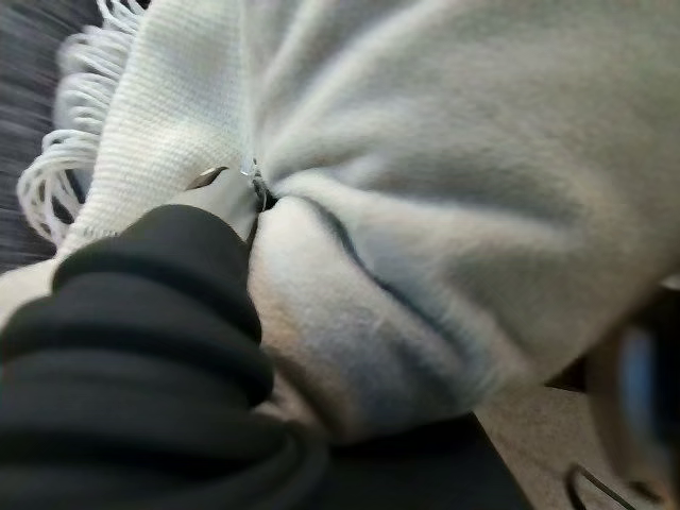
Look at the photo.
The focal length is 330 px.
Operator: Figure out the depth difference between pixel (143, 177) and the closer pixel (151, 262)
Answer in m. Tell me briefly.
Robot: By about 0.041 meters.
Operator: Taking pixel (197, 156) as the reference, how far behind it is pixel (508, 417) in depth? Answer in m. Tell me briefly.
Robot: 0.269 meters more distance.
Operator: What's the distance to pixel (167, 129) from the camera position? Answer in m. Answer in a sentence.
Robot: I'd say 0.096 meters.
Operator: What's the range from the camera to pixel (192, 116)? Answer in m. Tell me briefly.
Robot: About 0.097 meters from the camera.
